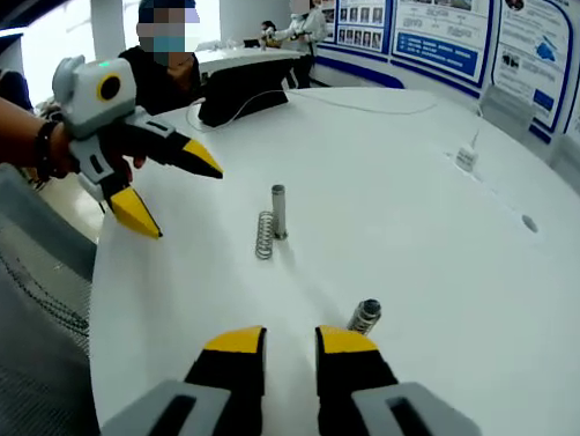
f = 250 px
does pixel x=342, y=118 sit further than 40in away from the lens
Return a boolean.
False
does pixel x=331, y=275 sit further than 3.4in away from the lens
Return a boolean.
True
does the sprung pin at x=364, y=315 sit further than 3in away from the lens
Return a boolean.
True
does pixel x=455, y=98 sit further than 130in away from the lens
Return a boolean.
False
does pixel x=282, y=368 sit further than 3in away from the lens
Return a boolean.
True
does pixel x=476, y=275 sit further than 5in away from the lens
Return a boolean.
True
